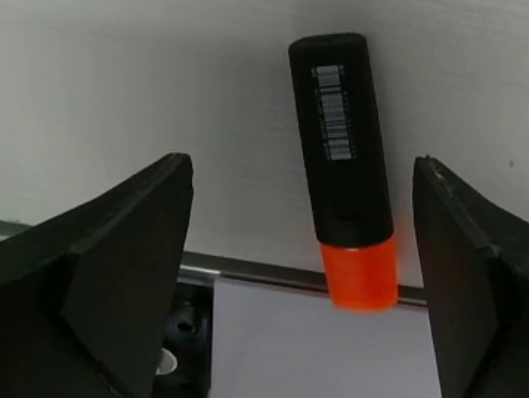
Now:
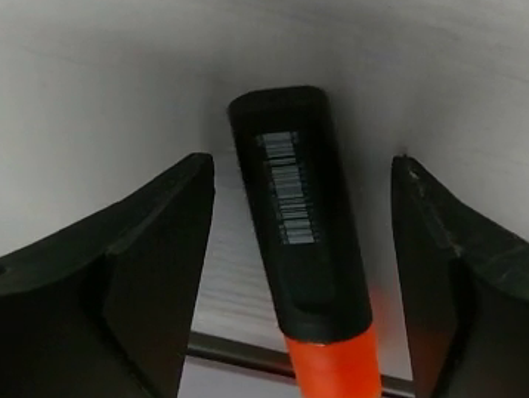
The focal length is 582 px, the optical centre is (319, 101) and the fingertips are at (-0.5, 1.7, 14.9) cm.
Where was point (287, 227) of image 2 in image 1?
[330, 145]
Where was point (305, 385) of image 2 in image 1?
[334, 287]
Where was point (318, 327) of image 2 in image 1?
[348, 233]
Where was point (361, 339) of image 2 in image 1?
[383, 247]
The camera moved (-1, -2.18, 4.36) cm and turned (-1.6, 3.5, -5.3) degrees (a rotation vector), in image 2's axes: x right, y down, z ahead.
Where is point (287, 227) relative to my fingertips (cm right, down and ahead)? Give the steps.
Same point in image 1: (330, 145)
Lens distortion: small
With the camera's turn undone = (330, 145) rotated by (1.6, -3.5, 5.3) degrees = (291, 128)
Shift in y = 128 − 227 = -99 px
Pixels from centre = 128 − 101 = 27 px
Depth = (focal length × move down − pixels from centre × move ahead) / shift = (582 × (-2.18) − 27 × 4.36) / (-99) = (-1268.76 − 117.72) / (-99) = -1386.48 / (-99) = 14.0 cm
Right of the camera = (x − centre x) × depth / focal length = (287 − 319) × 14.0 / 582 = -0.8 cm
Down from the camera = (y − centre y) × depth / focal length = (227 − 101) × 14.0 / 582 = 3.0 cm
From the fingertips = (right, down, depth) − fingertips = (-0.8, 3.0, 14.0) − (-0.5, 1.7, 14.9) = (-0.3, 1.3, -0.9) cm
Between the fingers? yes
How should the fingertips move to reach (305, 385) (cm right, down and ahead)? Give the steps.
Same point in image 1: (334, 287)
Lens distortion: small
With the camera's turn undone = (334, 287) rotated by (1.6, -3.5, 5.3) degrees = (282, 268)
Shift in y = 268 − 385 = -117 px
Pixels from centre = 268 − 101 = 167 px
Depth = (focal length × move down − pixels from centre × move ahead) / shift = (582 × (-2.18) − 167 × 4.36) / (-117) = (-1268.76 − 728.12) / (-117) = -1996.88 / (-117) = 17.1 cm
Right of the camera = (x − centre x) × depth / focal length = (305 − 319) × 17.1 / 582 = -0.4 cm
Down from the camera = (y − centre y) × depth / focal length = (385 − 101) × 17.1 / 582 = 8.3 cm
From the fingertips = (right, down, depth) − fingertips = (-0.4, 8.3, 17.1) − (-0.5, 1.7, 14.9) = (0.1, 6.6, 2.2) cm
Between the fingers? no
